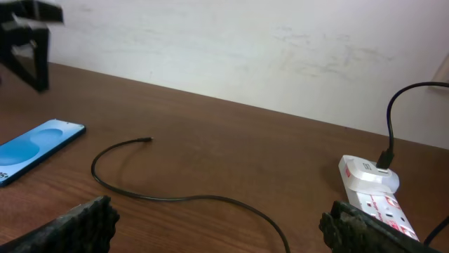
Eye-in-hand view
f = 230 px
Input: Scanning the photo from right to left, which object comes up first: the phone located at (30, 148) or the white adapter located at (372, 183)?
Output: the white adapter
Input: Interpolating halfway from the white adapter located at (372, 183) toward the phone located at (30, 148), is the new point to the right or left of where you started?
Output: left
